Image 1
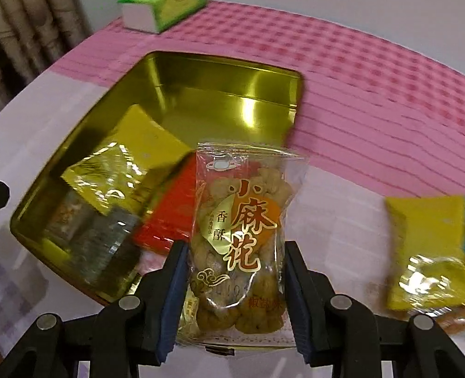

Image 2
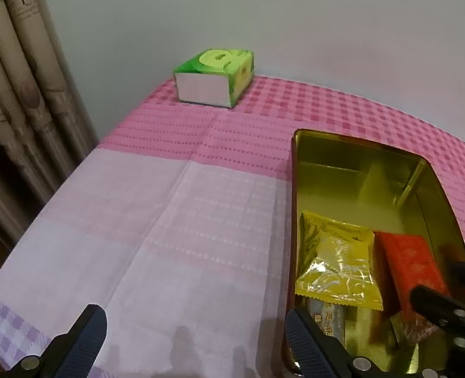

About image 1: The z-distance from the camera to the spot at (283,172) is 13.3cm.
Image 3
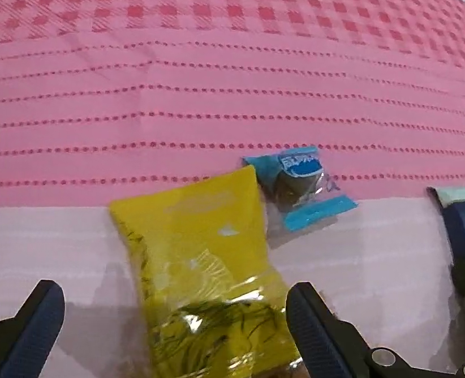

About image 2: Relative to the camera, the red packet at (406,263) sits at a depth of 19.0cm.
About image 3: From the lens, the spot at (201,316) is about 12.8cm away.
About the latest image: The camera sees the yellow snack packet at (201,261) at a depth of 13.5cm.
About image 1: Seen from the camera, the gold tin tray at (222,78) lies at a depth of 27.9cm.
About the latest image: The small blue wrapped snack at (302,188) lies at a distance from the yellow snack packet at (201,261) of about 6.2cm.
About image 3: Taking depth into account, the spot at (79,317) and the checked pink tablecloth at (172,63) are 16.1cm apart.
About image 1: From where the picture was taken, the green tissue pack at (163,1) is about 36.7cm away.
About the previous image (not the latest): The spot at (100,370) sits 14.6cm from the camera.
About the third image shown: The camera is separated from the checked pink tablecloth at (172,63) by 21.2cm.
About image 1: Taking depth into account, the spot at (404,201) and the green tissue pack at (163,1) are 42.5cm apart.
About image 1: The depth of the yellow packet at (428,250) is 16.1cm.
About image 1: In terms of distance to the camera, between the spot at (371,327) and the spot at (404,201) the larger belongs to the spot at (404,201).
